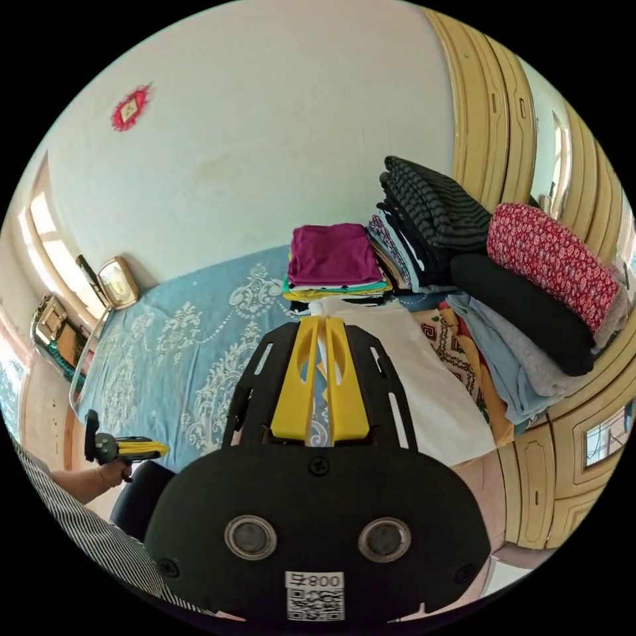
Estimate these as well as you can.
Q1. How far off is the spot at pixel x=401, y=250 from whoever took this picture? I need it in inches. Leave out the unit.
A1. 23.9

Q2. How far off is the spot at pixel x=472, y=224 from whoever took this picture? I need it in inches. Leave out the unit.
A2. 16.9

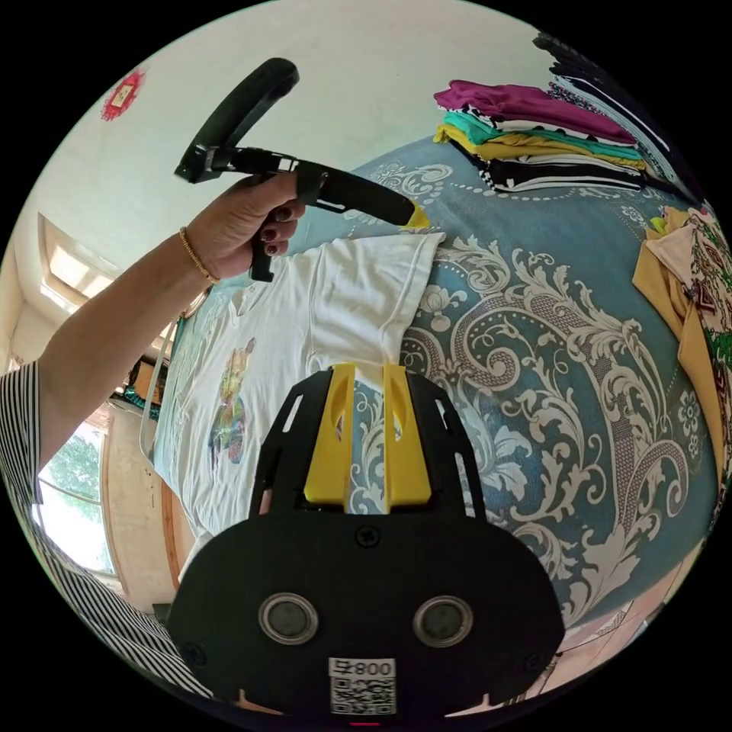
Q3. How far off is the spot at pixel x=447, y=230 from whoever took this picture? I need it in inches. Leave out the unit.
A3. 9.4

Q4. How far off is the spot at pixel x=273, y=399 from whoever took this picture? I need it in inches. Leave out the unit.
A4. 11.7

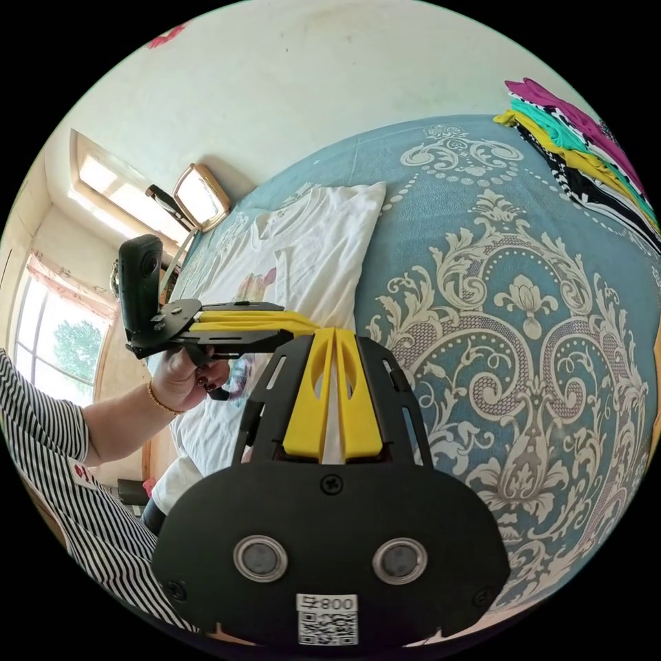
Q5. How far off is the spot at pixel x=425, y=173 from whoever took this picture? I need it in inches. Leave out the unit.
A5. 10.2

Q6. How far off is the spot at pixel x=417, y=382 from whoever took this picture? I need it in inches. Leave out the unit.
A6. 6.7

